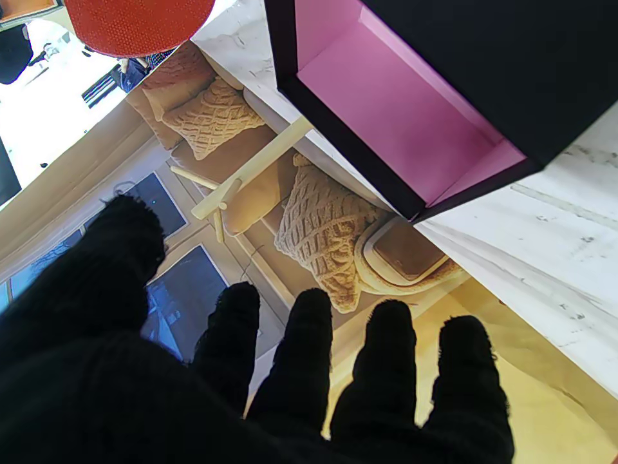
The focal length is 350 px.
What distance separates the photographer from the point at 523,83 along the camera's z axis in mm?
107

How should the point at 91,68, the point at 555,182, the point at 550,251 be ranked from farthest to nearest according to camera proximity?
the point at 91,68 > the point at 550,251 > the point at 555,182

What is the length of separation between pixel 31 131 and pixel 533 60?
4900 mm

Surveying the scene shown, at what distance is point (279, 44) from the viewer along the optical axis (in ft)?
0.638

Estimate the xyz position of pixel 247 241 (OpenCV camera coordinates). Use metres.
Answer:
(-0.113, 0.017, 0.625)

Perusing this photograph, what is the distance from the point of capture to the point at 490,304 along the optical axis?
1.633ft

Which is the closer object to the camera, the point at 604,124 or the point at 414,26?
the point at 414,26

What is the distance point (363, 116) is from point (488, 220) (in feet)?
0.507

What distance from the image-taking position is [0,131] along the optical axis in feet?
11.515

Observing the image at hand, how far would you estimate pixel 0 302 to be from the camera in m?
0.717

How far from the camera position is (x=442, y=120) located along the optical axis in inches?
9.18

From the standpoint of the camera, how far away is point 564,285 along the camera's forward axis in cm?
29.5

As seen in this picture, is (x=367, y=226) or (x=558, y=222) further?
(x=367, y=226)

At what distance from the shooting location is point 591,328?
0.307 m

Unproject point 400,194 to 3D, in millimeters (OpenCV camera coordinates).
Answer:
(55, -23, 228)

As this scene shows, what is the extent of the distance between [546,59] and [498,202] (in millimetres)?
191

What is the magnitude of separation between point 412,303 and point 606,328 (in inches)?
9.58

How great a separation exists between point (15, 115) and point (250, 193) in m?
4.428

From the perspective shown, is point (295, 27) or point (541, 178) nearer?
point (295, 27)

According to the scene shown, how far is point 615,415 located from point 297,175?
532mm

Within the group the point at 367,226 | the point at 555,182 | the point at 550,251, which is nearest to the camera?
the point at 555,182

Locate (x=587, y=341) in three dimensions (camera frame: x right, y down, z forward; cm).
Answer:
(23.5, 9.4, 32.8)

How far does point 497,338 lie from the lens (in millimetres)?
478
